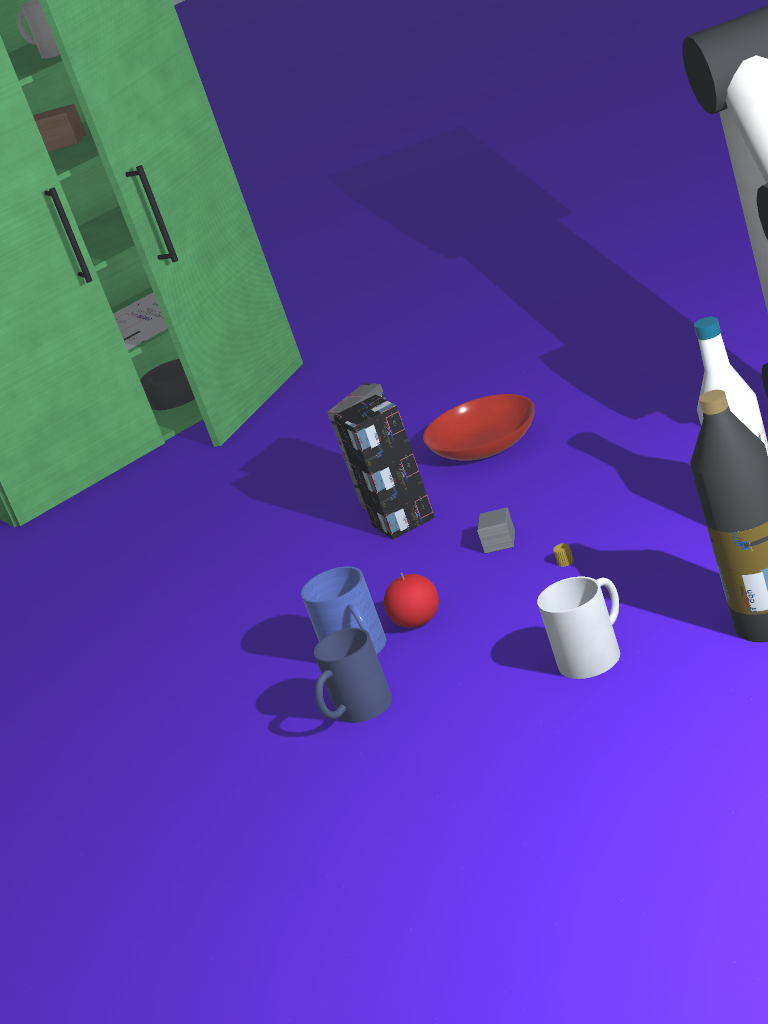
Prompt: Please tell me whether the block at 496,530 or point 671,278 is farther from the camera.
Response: Point 671,278 is farther.

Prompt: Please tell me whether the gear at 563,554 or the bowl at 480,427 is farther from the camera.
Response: The bowl is farther.

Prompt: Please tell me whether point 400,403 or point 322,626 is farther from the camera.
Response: Point 400,403 is farther.

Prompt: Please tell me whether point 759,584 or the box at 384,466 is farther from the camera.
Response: The box at 384,466 is farther.

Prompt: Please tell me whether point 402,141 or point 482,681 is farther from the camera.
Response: Point 402,141 is farther.

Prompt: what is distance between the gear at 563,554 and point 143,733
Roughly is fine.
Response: I'd say 61 cm.

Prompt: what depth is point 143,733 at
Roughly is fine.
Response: It's 256 cm away.

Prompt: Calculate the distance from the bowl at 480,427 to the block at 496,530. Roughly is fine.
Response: Roughly 40 cm in a straight line.

